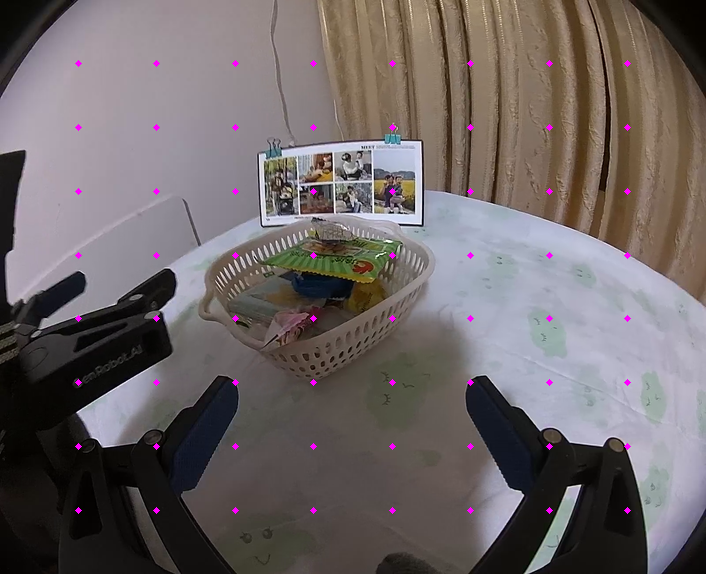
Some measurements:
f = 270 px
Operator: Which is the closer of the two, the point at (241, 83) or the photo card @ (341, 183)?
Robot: the photo card @ (341, 183)
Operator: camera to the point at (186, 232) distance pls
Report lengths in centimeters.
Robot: roughly 77.8 centimetres
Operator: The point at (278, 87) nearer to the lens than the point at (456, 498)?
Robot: no
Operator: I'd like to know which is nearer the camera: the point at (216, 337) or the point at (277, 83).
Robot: the point at (216, 337)
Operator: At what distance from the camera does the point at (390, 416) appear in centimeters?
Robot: roughly 17.6 centimetres
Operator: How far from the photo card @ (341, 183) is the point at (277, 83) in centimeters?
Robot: roughly 77.5 centimetres
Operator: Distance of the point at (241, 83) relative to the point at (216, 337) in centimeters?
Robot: roughly 95.3 centimetres
